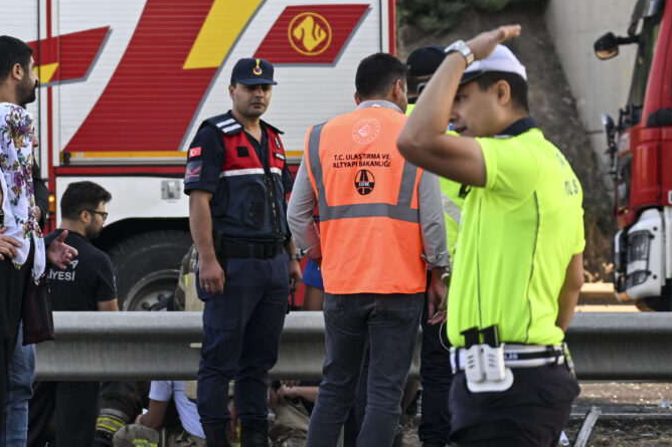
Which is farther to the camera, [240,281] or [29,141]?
[240,281]

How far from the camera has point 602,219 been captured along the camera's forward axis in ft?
73.0

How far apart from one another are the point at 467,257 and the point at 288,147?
8.02 meters

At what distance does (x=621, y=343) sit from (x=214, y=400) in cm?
214

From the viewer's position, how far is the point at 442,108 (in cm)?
409

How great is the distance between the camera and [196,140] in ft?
27.0

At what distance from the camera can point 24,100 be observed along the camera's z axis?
6630 mm

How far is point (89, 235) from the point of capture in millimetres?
9184

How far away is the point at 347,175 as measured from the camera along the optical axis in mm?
6937

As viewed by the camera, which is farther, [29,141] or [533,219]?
[29,141]

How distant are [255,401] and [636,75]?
7.22 metres

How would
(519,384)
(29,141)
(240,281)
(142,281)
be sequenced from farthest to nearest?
(142,281), (240,281), (29,141), (519,384)

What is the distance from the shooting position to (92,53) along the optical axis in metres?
12.2

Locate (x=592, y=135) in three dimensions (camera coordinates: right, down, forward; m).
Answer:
(3.33, -1.15, 23.97)

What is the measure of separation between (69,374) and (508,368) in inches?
182

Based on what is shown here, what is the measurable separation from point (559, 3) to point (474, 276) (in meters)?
21.3

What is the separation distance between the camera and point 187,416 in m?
9.07

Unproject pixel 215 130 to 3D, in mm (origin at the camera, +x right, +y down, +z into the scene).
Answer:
(-549, -428, 8200)

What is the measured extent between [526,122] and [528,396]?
0.66 meters

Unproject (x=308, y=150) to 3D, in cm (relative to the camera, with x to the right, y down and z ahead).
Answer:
(-11, -29, 721)

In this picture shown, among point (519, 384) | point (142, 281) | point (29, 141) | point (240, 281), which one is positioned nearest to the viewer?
point (519, 384)

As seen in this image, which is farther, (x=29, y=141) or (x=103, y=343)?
(x=103, y=343)

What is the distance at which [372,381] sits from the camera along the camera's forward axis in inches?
268
